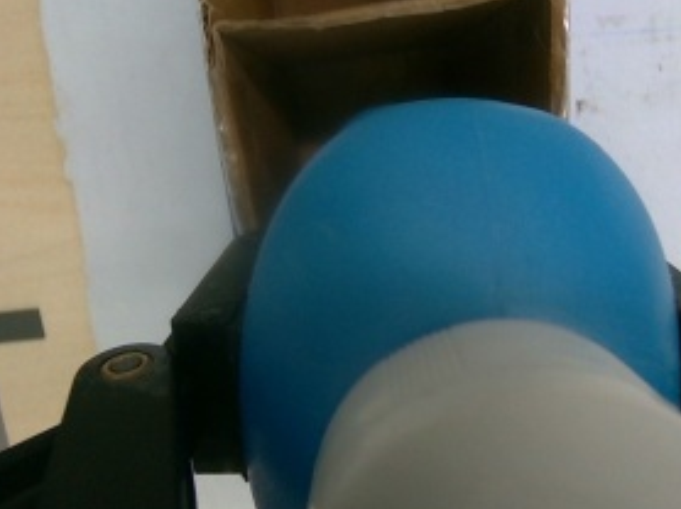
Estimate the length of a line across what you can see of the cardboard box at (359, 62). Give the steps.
Actual span ≈ 10.1 cm
Edges: (211, 83), (565, 33)
Span in the image = √((565 − 211)² + (83 − 33)²) = 358 px
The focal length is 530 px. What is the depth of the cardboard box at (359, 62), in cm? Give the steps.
Depth = focal length × actual span / span in the image = 530 × 10.1 / 358 = 15.0 cm
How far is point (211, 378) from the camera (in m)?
0.080
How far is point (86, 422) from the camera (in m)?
0.062
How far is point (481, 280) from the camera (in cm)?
6.9
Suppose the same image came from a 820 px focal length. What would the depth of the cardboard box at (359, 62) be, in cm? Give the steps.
Depth = focal length × actual span / span in the image = 820 × 10.1 / 358 = 23.1 cm
